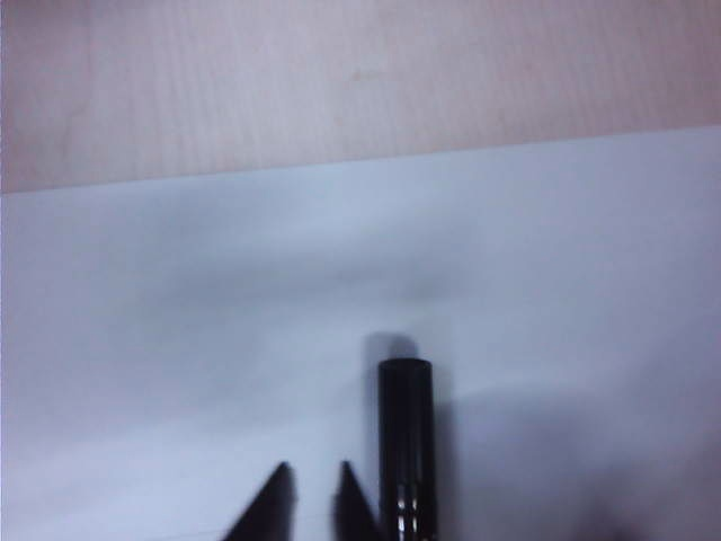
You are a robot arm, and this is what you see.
| pixel <560, 100> depth estimate | 5.8 inches |
| pixel <577, 310> range from camera | 5.9 inches |
| Euclidean distance pixel <33, 127> to pixel <577, 310> | 6.2 inches |
| pixel <277, 157> camera range | 5.6 inches |
| real distance pixel <151, 126> to pixel <560, 100> | 4.5 inches |
| pixel <479, 336> range from camera | 5.8 inches |
